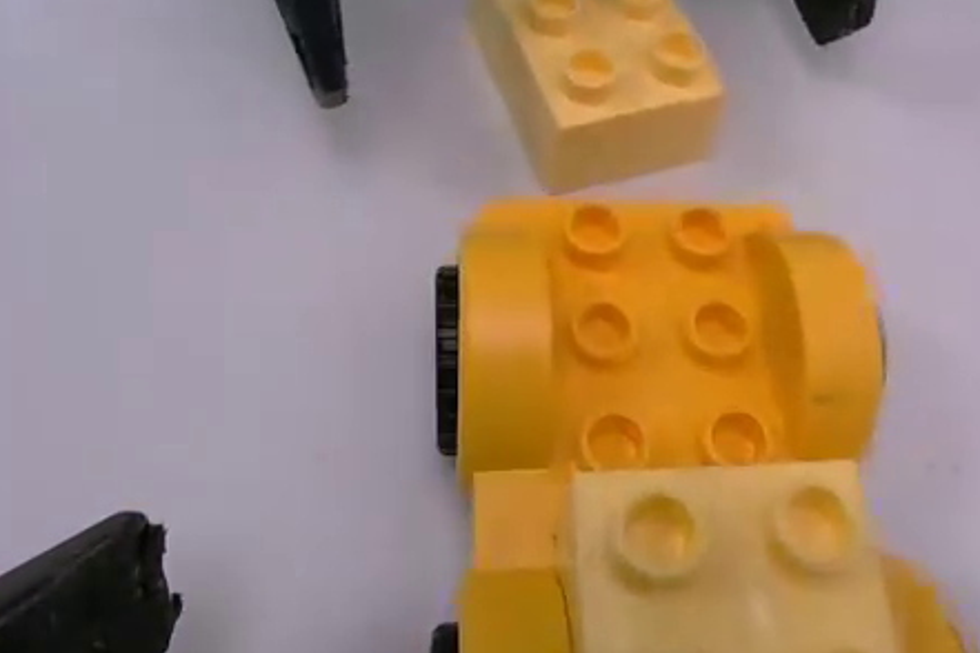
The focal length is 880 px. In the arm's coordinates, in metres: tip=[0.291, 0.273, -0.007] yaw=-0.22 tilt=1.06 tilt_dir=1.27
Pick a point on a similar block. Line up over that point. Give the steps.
Similar block: pixel (741, 598)
Spot straight below the gripper: (589, 560)
Error right in the picture ≈ 0.014 m
Error up in the picture ≈ -0.005 m
Picture right, in the arm's axes = (cos(yaw), sin(yaw)) = (cos(-0.22), sin(-0.22)) = (0.976, -0.218)
Picture up, in the arm's axes = (-sin(yaw), cos(yaw)) = (0.218, 0.976)
Move = error right * picture right + error up * picture up = 0.014 * (0.976, -0.218) + (-0.005) * (0.218, 0.976) = (0.013, -0.008) m
New position = tip + move = (0.291, 0.273) + (0.013, -0.008) = (0.304, 0.265) m
Length of the move = sqrt(0.013^2 + (-0.008)^2) = 0.015 m
Lined up before the move (within 0.02 m)? 0.015 < 0.02, so yes
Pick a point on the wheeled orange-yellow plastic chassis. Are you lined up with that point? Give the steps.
Wheeled orange-yellow plastic chassis: pixel (663, 280)
Spot straight below the gripper: (589, 560)
Error right in the picture ≈ 0.013 m
Error up in the picture ≈ 0.043 m
Picture right, in the arm's axes = (cos(yaw), sin(yaw)) = (cos(-0.22), sin(-0.22)) = (0.976, -0.218)
Picture up, in the arm's axes = (-sin(yaw), cos(yaw)) = (0.218, 0.976)
Move = error right * picture right + error up * picture up = 0.013 * (0.976, -0.218) + 0.043 * (0.218, 0.976) = (0.022, 0.039) m
New position = tip + move = (0.291, 0.273) + (0.022, 0.039) = (0.313, 0.312) m
Length of the move = sqrt(0.022^2 + 0.039^2) = 0.045 m
Lined up (within 0.02 m)? 0.045 >= 0.02, so no
